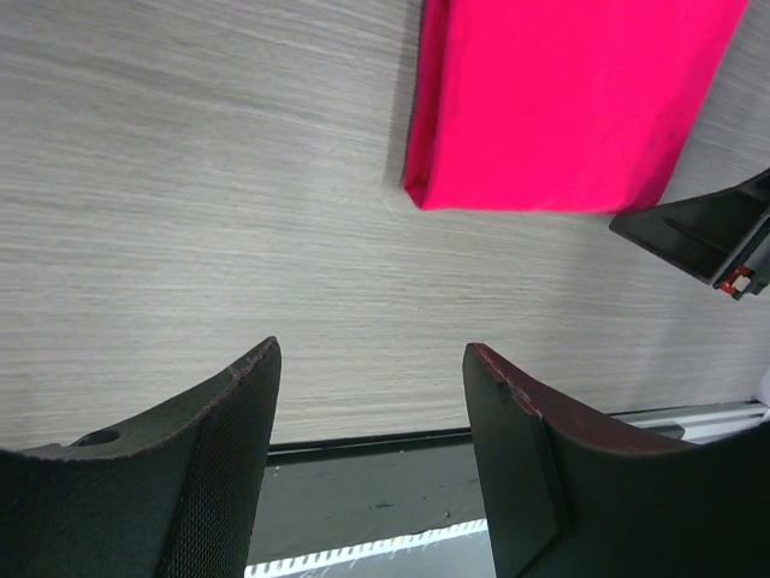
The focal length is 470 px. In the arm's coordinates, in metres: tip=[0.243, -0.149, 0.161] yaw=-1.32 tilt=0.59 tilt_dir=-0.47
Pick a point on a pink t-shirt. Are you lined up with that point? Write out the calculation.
Pink t-shirt: pixel (566, 108)
Spot straight below the gripper: (271, 221)
Gap right in the picture ≈ 0.191 m
Gap up in the picture ≈ 0.058 m
Picture right, in the arm's axes = (cos(yaw), sin(yaw)) = (cos(-1.32), sin(-1.32)) = (0.248, -0.969)
Picture up, in the arm's axes = (-sin(yaw), cos(yaw)) = (0.969, 0.248)
Move = gap right × picture right + gap up × picture up = 0.191 × (0.248, -0.969) + 0.058 × (0.969, 0.248) = (0.104, -0.171) m
Goal = tip + move = (0.243, -0.149) + (0.104, -0.171) = (0.347, -0.320) m
Distance to move = √(0.104² + (-0.171)²) = 0.200 m
Lined up (within 0.02 m)? 0.200 ≥ 0.02, so no
